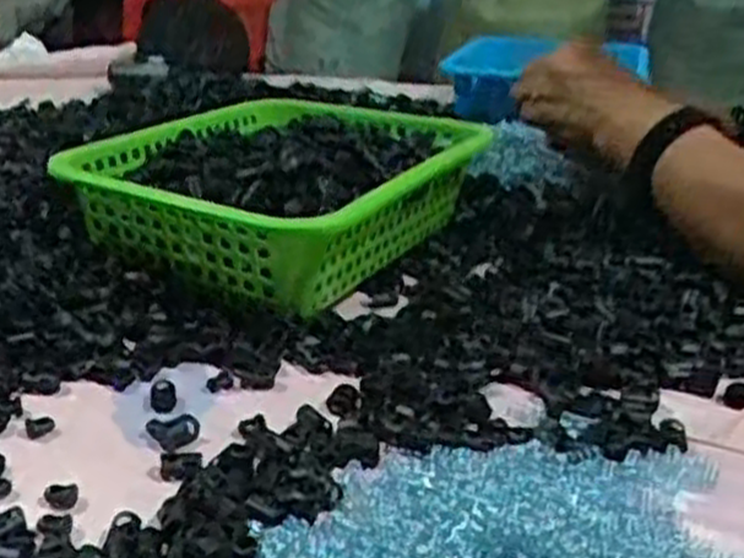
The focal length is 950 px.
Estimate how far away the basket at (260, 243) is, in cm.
68.8
